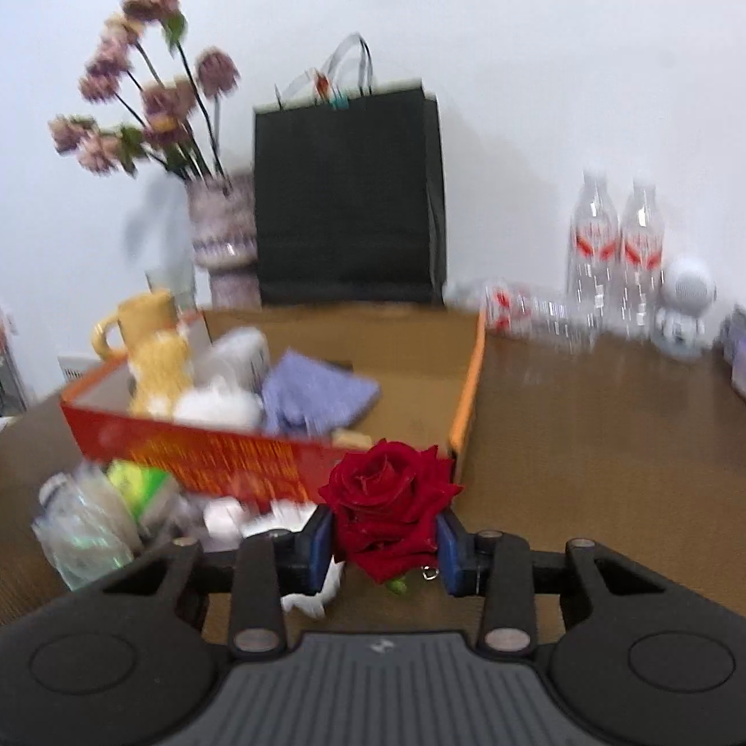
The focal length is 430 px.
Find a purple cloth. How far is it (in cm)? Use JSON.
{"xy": [315, 391], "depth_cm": 37.8}
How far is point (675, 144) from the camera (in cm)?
39.3
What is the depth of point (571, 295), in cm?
54.6
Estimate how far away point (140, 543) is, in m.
0.236
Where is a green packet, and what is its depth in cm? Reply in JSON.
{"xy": [140, 482], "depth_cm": 26.4}
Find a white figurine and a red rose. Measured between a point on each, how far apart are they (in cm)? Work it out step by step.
White figurine: at (685, 304), depth ~ 44.9 cm
Red rose: at (389, 494), depth ~ 13.3 cm
Difference across the image ~ 43.1 cm
Depth difference = 44.9 - 13.3 = 31.6 cm
Total distance = sqrt(difference across the image**2 + depth difference**2) = sqrt(43.1**2 + 31.6**2) = 53.4 cm
